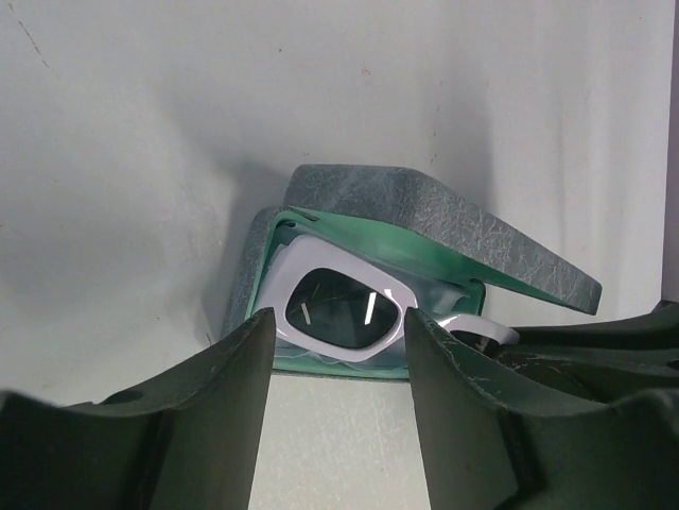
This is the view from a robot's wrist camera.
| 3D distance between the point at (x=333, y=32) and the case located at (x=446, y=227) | 0.121 m. |
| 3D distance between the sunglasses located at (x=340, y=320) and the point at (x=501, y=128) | 0.196 m. |
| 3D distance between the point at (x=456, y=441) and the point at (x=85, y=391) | 0.124 m. |
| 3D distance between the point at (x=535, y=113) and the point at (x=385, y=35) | 0.157 m. |
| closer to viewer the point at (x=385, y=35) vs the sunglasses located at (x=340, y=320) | The sunglasses located at (x=340, y=320). |
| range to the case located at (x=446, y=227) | 0.121 m. |
